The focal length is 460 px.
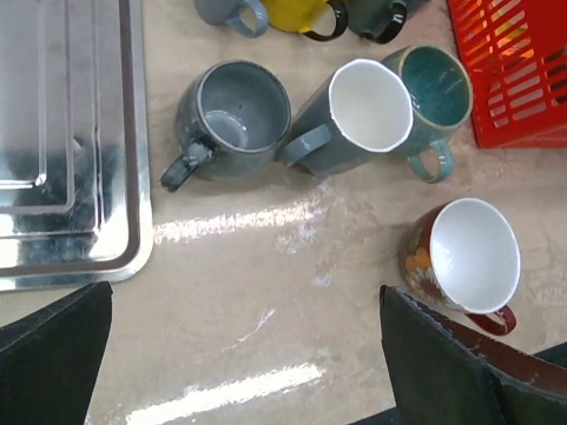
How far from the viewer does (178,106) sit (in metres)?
0.401

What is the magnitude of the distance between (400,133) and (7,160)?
0.330 m

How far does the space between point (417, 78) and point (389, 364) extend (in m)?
0.447

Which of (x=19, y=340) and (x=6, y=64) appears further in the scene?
(x=6, y=64)

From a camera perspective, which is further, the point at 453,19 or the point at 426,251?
the point at 453,19

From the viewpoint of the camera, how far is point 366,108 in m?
0.418

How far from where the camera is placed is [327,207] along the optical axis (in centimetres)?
48.1

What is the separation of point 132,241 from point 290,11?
277mm

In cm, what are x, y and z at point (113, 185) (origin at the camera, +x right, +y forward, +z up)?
(-14.9, 39.8, 2.4)

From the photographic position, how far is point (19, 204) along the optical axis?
0.367 meters

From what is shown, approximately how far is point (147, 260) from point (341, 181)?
21.7cm

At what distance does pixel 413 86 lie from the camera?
0.533 metres

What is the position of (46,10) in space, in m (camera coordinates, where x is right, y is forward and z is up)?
(-0.214, 0.405, 0.183)

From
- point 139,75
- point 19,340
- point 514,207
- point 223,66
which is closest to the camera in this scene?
point 19,340

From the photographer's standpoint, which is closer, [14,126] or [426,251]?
[14,126]

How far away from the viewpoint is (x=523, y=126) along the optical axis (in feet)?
1.662

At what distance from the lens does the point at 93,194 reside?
15.39 inches

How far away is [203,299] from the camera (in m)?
0.412

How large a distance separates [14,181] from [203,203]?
0.159m

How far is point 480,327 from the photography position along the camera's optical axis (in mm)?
510

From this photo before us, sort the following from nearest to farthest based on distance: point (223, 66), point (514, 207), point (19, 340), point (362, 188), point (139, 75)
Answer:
point (19, 340), point (223, 66), point (139, 75), point (362, 188), point (514, 207)

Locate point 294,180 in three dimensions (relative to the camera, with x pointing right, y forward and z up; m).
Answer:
(0.011, 0.471, 0.032)

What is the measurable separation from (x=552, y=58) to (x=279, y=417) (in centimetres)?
44.6
